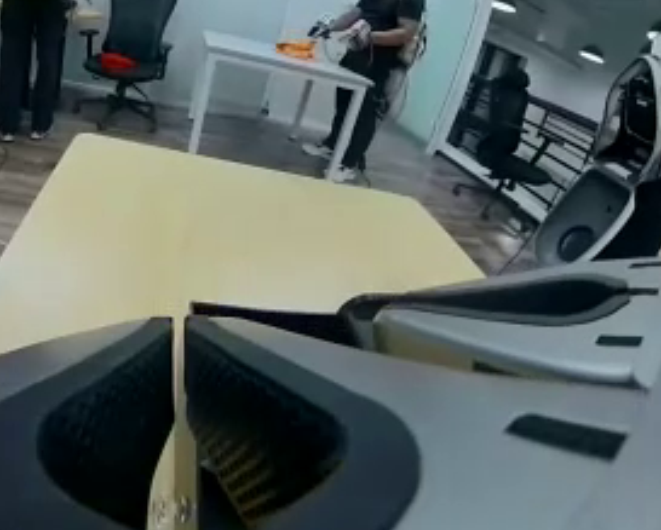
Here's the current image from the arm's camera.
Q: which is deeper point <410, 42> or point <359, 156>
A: From the camera's viewpoint, the farther of point <410, 42> and point <359, 156> is point <359, 156>.
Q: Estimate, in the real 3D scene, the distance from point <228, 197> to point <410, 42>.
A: A string stretched from point <228, 197> to point <410, 42> would measure 1.94 metres.
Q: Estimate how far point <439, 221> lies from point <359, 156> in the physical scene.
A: The actual distance between point <359, 156> and point <439, 221> is close to 0.67 metres.
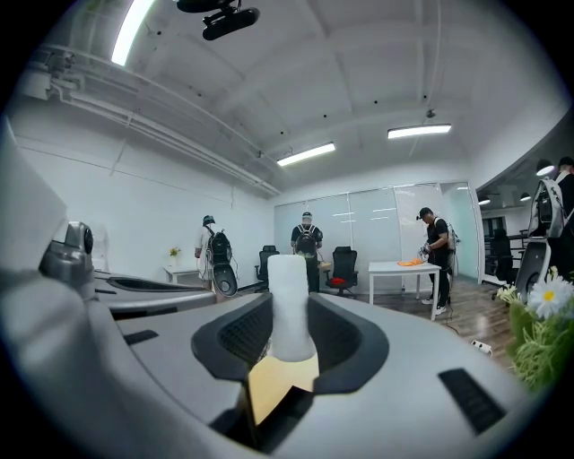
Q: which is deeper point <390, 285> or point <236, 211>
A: From the camera's viewpoint, the farther of point <390, 285> and point <236, 211> is point <236, 211>.
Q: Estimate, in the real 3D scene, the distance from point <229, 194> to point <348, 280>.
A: A string stretched from point <229, 194> to point <348, 280> would measure 3.05 metres.
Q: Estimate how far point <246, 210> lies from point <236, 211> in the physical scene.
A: The actual distance between point <236, 211> and point <246, 210> is close to 0.30 metres.
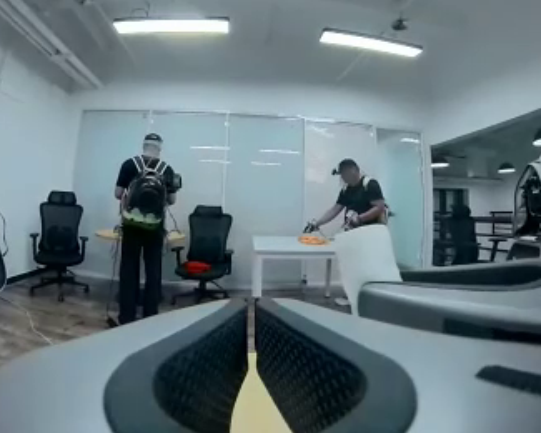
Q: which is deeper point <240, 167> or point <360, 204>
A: From the camera's viewpoint, the farther of point <240, 167> and point <360, 204> is point <240, 167>.
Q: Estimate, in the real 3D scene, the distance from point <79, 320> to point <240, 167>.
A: A string stretched from point <79, 320> to point <240, 167> would measure 2.38 metres.
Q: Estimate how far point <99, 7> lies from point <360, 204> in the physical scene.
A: The actual distance between point <360, 204> and point <99, 7> is close to 3.04 metres.
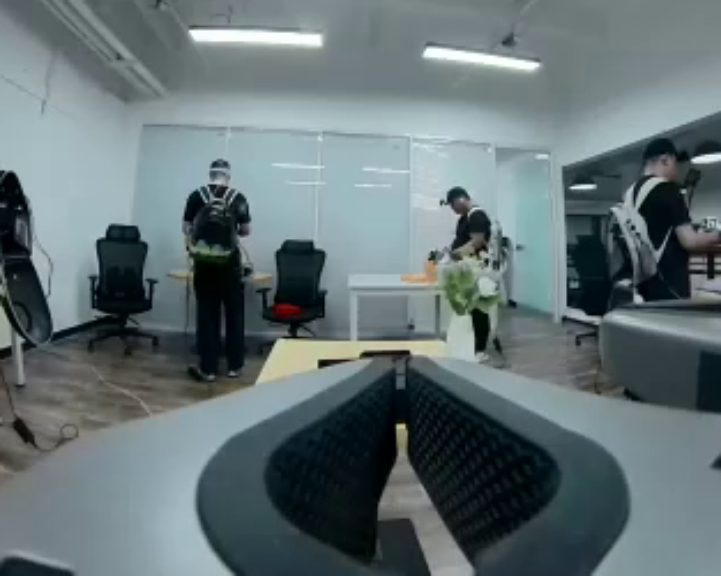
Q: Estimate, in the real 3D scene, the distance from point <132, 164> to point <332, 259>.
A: A string stretched from point <132, 164> to point <332, 259> would measure 2.49 metres.
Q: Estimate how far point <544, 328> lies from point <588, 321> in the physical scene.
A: The actual distance between point <588, 321> and point <544, 328> is close to 0.56 metres.
